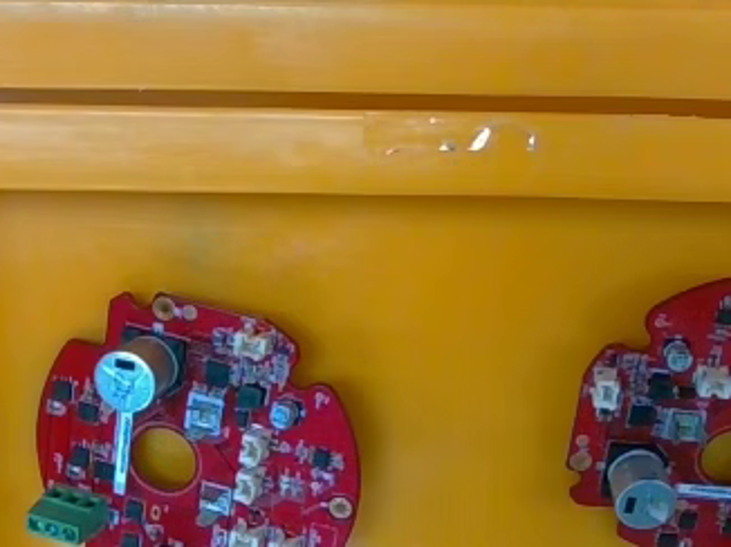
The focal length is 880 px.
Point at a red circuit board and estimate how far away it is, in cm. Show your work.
Location: (312, 478)
Endpoints: (43, 393), (353, 518)
Size in pixels = √((353 - 43)² + (518 - 393)²) = 334 px
Real size ≈ 9.1 cm
Distance from the camera = focal length × real size / size in pixels = 880 × 9.1 / 334 = 24.0 cm
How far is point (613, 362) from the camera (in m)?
0.229
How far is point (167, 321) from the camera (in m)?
0.228
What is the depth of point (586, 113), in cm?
15.8
